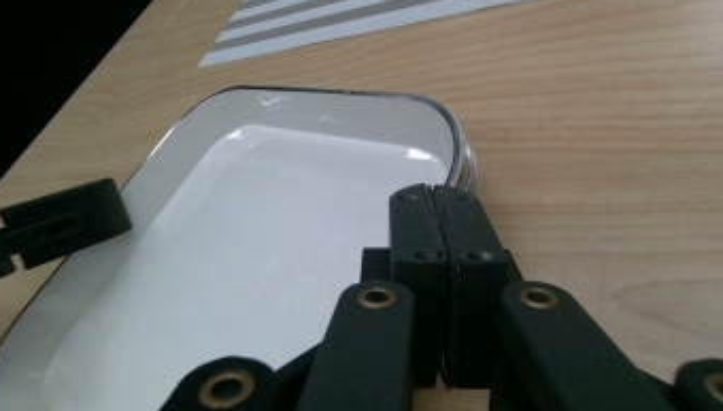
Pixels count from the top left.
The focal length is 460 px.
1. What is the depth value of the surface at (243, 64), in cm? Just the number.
29.4
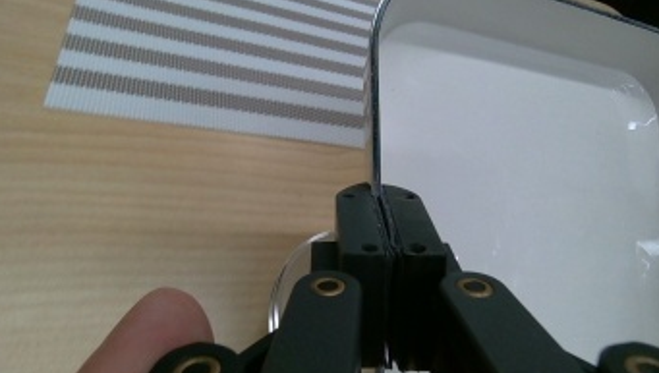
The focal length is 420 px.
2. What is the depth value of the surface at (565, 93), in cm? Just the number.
18.0
